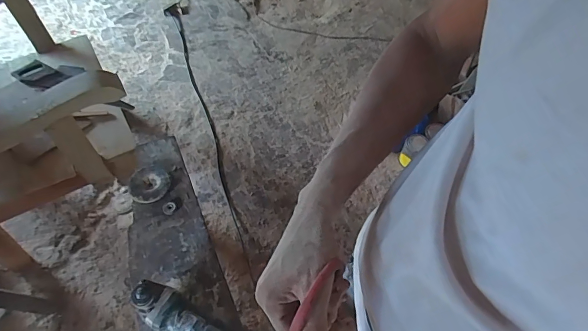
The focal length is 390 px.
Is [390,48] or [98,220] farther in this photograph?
[98,220]

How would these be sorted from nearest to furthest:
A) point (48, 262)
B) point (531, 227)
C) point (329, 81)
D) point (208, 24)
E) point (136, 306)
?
point (531, 227) → point (136, 306) → point (48, 262) → point (329, 81) → point (208, 24)

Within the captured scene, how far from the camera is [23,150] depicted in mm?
1163

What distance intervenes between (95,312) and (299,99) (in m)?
1.265

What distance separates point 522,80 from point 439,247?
0.457ft

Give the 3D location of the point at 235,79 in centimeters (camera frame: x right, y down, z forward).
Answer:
(-30.5, -44.7, 200.5)

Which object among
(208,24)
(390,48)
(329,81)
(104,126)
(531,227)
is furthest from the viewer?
(208,24)

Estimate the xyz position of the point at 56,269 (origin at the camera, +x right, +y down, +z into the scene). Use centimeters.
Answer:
(-90.3, 39.7, 146.6)

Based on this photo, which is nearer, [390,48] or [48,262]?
[390,48]

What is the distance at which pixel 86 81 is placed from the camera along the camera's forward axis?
3.397ft

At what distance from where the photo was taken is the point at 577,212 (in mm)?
211

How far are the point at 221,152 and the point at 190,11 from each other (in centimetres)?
108.7

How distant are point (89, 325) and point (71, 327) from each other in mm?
62

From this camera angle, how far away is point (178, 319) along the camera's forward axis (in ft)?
2.209

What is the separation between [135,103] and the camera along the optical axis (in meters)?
1.924

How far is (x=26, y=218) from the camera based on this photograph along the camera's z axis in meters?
1.550

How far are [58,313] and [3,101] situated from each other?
772 mm

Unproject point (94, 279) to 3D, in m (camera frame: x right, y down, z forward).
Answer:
(-0.751, 0.430, 1.452)

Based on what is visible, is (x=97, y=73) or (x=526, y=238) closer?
(x=526, y=238)

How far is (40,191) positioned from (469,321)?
4.347 ft

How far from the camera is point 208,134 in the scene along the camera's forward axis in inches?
72.74

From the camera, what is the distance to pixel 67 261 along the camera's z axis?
4.896 ft

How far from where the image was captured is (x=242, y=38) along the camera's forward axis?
2.214 meters
